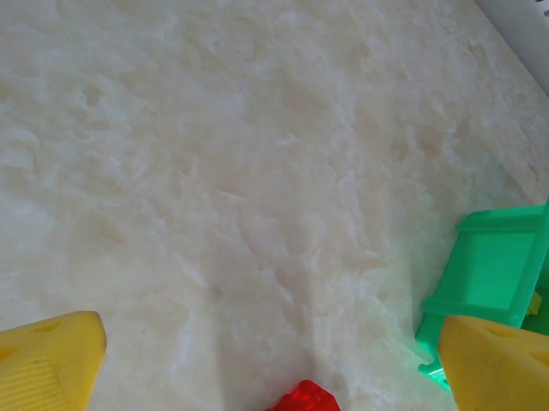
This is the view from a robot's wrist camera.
[request] distance camera the pale marbled table at (257, 171)
(1) 0.471 meters (2) 0.070 meters (3) 0.132 meters (4) 0.250 meters
[reply] 4
[request] Depth to pixel (69, 153), please.
(1) 0.875 meters (2) 0.198 meters (3) 0.095 meters (4) 0.417 meters
[reply] 2
[request] what depth is pixel (374, 256) at
(1) 0.678 meters (2) 0.441 meters (3) 0.287 meters
[reply] 3
